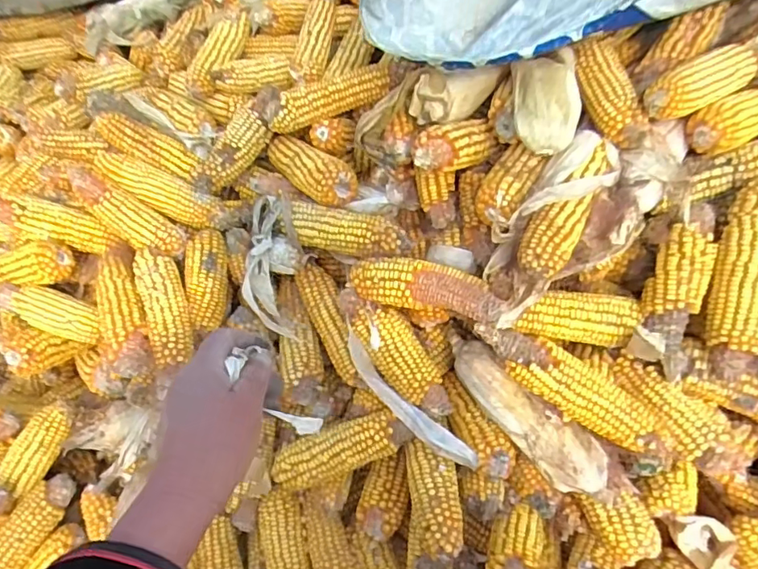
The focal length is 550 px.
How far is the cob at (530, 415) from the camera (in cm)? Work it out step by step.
Edges: (453, 342), (603, 491)
Physical size ≈ 21.5 cm
Size in pixels = √((603 − 453)² + (491 − 342)²) = 211 px
Distance from the camera = focal length × physical size ÷ size in pixels = 550 × 21.5 ÷ 211 = 56.0 cm
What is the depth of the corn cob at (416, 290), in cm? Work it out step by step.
Edges: (349, 272), (502, 302)
Physical size ≈ 16.0 cm
Size in pixels = √((502 − 349)² + (302 − 272)²) = 156 px
Distance from the camera = focal length × physical size ÷ size in pixels = 550 × 16.0 ÷ 156 = 56.4 cm
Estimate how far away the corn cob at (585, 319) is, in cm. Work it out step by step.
Edges: (527, 307), (638, 324)
Physical size ≈ 11.4 cm
Size in pixels = √((638 − 527)² + (324 − 307)²) = 112 px
Distance from the camera = focal length × physical size ÷ size in pixels = 550 × 11.4 ÷ 112 = 56.0 cm
